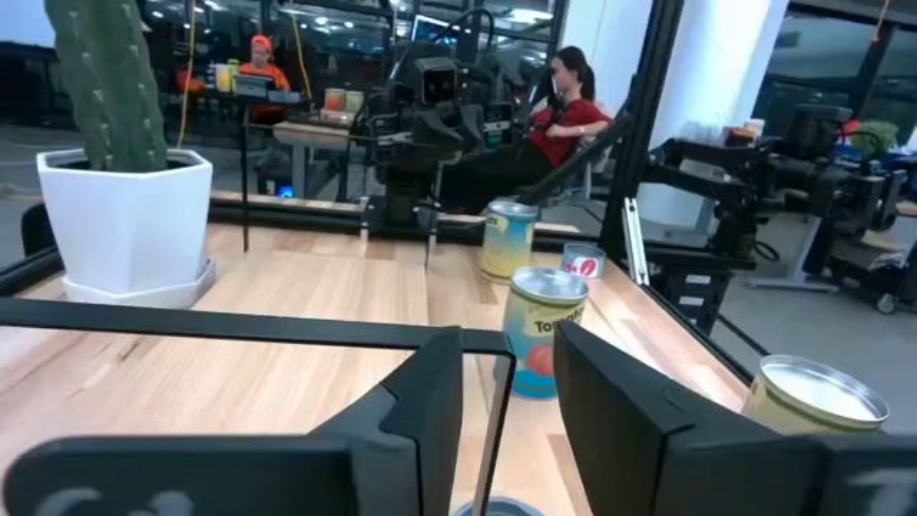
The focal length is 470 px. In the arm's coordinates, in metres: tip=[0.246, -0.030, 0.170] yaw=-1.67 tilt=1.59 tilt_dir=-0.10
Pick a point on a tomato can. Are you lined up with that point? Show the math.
Tomato can: at (549, 293)
Going straight down, the gripper lands: below the picture
Gap right in the picture ~ 0.072 m
Gap up in the picture ~ 0.253 m
Picture right, in the arm's axes = (cos(yaw), sin(yaw)) = (cos(-1.67), sin(-1.67)) = (-0.099, -0.995)
Picture up, in the arm's axes = (-sin(yaw), cos(yaw)) = (0.995, -0.099)
Move = gap right * picture right + gap up * picture up = 0.072 * (-0.099, -0.995) + 0.253 * (0.995, -0.099) = (0.245, -0.097) m
New position = tip + move = (0.246, -0.030) + (0.245, -0.097) = (0.491, -0.127) m
Distance to move = sqrt(0.245**2 + (-0.097)**2) = 0.264 m
Lined up (within 0.02 m)? 0.264 >= 0.02, so no
